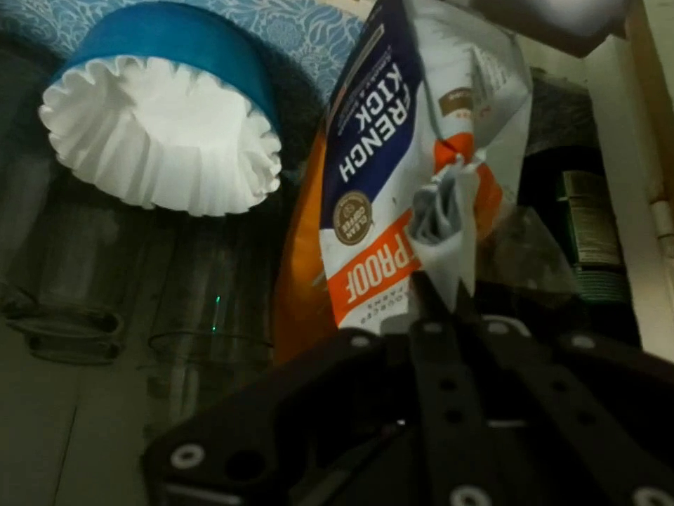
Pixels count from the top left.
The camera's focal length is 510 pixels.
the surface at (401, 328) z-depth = 15.7 centimeters
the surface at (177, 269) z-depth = 34.1 centimeters
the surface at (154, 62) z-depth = 22.2 centimeters
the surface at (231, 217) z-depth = 35.4 centimeters
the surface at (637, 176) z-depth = 24.9 centimeters
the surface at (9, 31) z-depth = 26.9 centimeters
